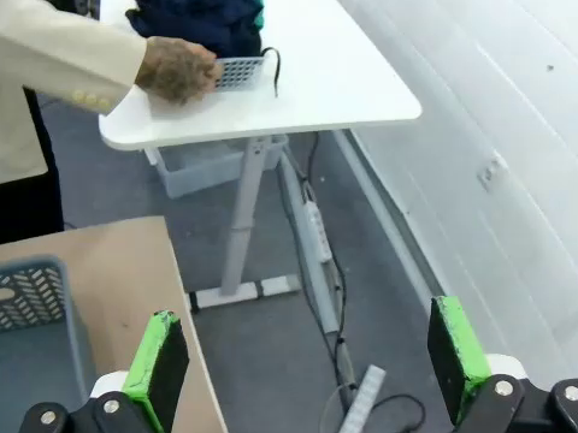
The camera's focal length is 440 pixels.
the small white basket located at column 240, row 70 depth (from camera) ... 72.9 cm
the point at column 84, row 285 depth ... 48.5 cm
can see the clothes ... yes
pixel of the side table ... column 330, row 65
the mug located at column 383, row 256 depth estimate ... not in frame
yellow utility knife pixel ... not found
